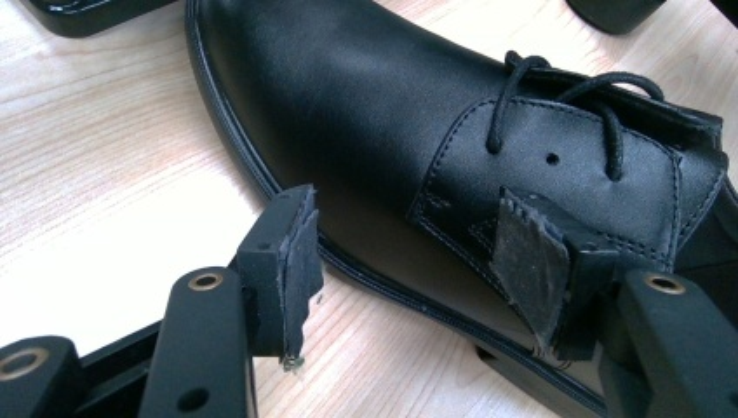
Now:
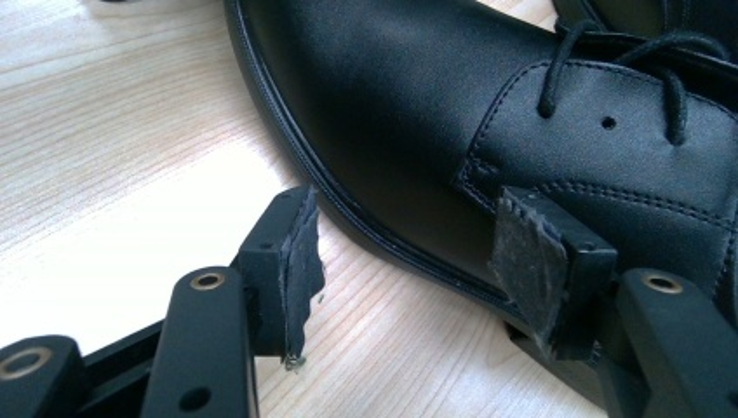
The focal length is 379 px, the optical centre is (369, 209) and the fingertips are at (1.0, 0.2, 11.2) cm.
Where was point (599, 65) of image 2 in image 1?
[542, 103]
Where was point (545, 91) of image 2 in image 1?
[492, 129]
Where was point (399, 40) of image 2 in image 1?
[354, 77]
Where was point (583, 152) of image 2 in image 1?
[530, 187]
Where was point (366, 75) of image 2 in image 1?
[324, 111]
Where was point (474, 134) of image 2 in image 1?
[427, 170]
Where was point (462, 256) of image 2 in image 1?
[424, 284]
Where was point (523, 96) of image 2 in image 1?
[472, 133]
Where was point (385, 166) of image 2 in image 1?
[346, 197]
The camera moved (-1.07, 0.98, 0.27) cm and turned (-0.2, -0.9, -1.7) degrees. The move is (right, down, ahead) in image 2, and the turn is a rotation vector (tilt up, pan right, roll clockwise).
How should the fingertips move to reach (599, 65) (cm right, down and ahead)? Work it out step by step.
Match in image 1: (542, 103)
Lens distortion: small
With the camera's turn undone = (542, 103) rotated by (0.2, 0.9, 1.7) degrees = (553, 106)
Disparity in x = 553 - 599 = -46 px
Pixels from centre = 553 - 369 = 184 px
Depth = (focal length * move right - pixels from centre * move ahead) / disparity = (379 * (-1.07) - 184 * 0.27) / (-46) = (-405.53 - 49.68) / (-46) = -455.21 / (-46) = 9.9 cm
Right of the camera = (x - centre x) * depth / focal length = (599 - 369) * 9.9 / 379 = 6.0 cm
Down from the camera = (y - centre y) * depth / focal length = (65 - 209) * 9.9 / 379 = -3.8 cm
Offset = (right, down, depth) - fingertips = (6.0, -3.8, 9.9) - (1.0, 0.2, 11.2) = (5.0, -4.0, -1.3) cm
Between the fingers? no
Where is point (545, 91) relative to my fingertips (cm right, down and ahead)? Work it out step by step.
Match in image 1: (492, 129)
Lens distortion: small
With the camera's turn undone = (492, 129) rotated by (0.2, 0.9, 1.7) degrees = (501, 131)
Disparity in x = 501 - 545 = -44 px
Pixels from centre = 501 - 369 = 132 px
Depth = (focal length * move right - pixels from centre * move ahead) / disparity = (379 * (-1.07) - 132 * 0.27) / (-44) = (-405.53 - 35.64) / (-44) = -441.17 / (-44) = 10.0 cm
Right of the camera = (x - centre x) * depth / focal length = (545 - 369) * 10.0 / 379 = 4.6 cm
Down from the camera = (y - centre y) * depth / focal length = (91 - 209) * 10.0 / 379 = -3.1 cm
Offset = (right, down, depth) - fingertips = (4.6, -3.1, 10.0) - (1.0, 0.2, 11.2) = (3.6, -3.3, -1.2) cm
Between the fingers? no
